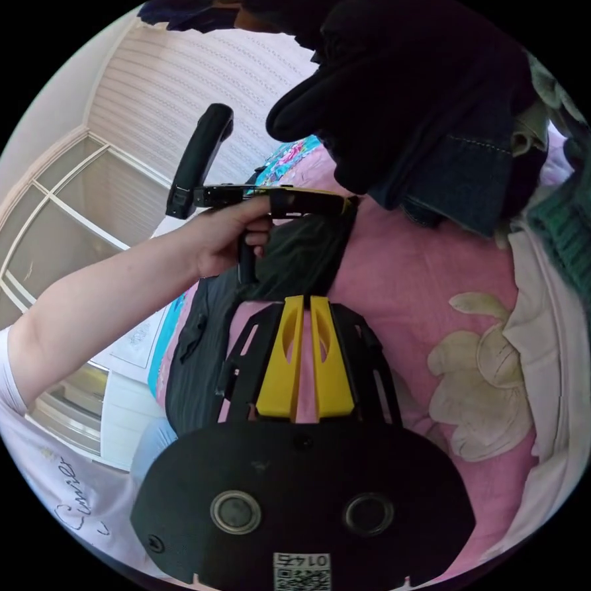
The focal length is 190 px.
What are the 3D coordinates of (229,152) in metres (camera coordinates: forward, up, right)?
(1.355, 1.301, -0.617)

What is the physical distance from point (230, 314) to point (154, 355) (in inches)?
46.94

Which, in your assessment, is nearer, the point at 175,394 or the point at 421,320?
the point at 421,320

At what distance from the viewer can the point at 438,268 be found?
0.341 feet

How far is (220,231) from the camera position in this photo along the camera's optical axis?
0.552ft

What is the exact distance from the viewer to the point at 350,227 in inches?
7.56

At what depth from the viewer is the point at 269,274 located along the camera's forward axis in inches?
10.31

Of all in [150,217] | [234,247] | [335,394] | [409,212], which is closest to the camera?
[335,394]

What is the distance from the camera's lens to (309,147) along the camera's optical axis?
57.8 cm

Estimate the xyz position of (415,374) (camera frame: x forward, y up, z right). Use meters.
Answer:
(0.090, -0.047, 0.070)

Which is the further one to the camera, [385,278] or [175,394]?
[175,394]

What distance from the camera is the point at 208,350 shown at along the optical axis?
32.8cm

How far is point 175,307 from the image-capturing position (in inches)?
46.61

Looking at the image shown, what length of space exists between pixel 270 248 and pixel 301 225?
6.7cm

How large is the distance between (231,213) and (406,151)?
154 mm

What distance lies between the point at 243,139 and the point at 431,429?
6.317 feet

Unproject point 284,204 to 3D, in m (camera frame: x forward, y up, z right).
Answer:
(0.168, 0.088, -0.011)

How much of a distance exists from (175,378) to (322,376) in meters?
0.56

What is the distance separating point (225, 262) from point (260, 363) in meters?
0.15

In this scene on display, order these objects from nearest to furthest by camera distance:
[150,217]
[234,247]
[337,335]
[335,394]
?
[335,394] < [337,335] < [234,247] < [150,217]

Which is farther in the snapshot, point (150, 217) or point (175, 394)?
point (150, 217)

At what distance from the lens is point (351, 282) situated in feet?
0.52

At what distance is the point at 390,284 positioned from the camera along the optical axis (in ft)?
0.42
